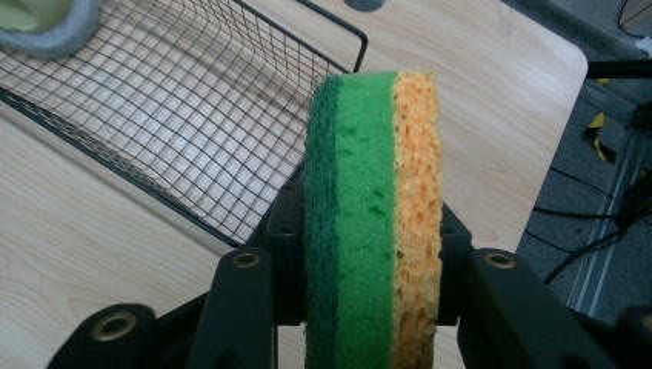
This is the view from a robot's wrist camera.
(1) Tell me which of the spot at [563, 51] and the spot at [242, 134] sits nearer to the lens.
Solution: The spot at [242, 134]
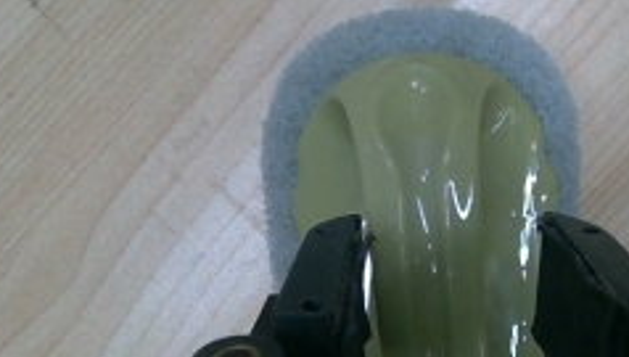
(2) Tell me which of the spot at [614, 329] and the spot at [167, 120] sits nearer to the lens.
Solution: The spot at [614, 329]
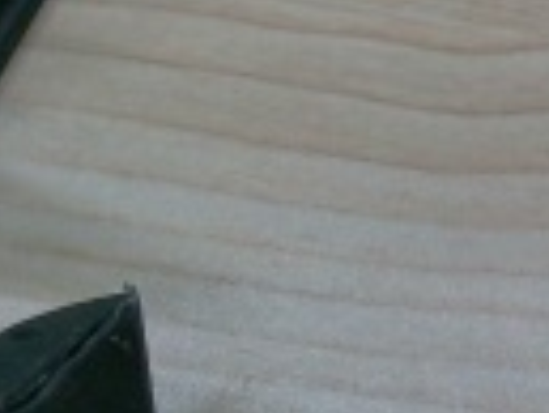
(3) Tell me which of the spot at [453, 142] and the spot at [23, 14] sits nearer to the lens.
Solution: The spot at [453, 142]
